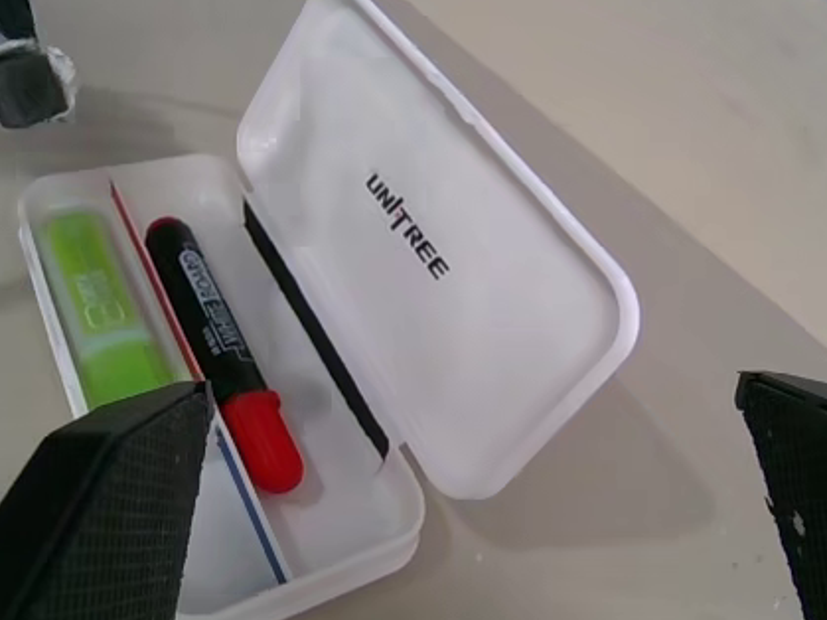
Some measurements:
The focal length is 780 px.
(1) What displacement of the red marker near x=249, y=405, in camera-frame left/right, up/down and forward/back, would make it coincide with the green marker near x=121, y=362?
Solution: left by 1.7 inches, up by 0.6 inches, forward by 0.2 inches
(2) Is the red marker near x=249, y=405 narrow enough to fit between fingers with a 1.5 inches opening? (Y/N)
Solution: Y
